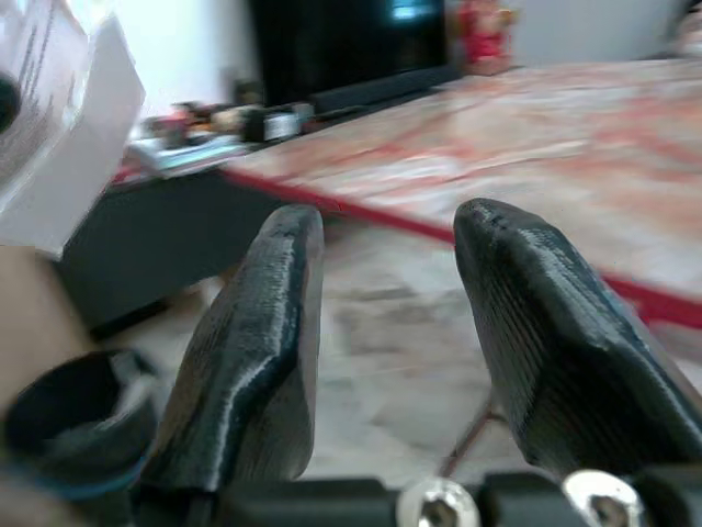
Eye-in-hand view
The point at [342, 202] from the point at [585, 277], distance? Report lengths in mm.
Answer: Around 383 millimetres, point to point.
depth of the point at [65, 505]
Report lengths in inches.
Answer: Somewhere near 33.4 inches.
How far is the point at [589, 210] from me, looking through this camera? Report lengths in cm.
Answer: Somewhere near 32.8 centimetres.
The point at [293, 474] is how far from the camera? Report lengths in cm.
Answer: Its depth is about 7.1 centimetres.
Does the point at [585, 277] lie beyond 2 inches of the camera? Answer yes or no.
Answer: Yes.
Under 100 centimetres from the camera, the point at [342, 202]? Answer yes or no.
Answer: Yes.
